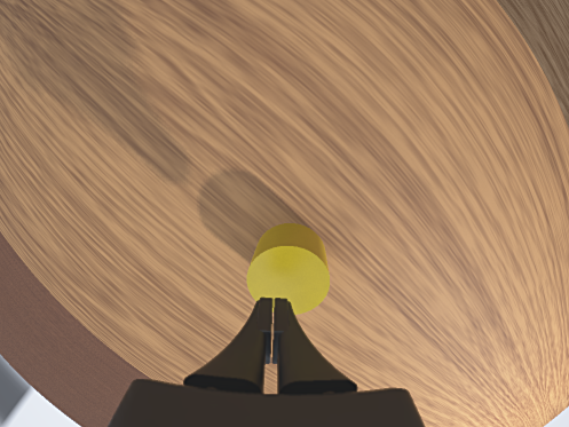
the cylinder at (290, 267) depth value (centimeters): 15.9
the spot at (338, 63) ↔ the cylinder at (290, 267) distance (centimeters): 13.3
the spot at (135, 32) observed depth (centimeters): 14.7
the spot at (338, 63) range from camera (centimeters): 15.2
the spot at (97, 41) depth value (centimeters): 14.8
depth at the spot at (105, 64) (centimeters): 15.5
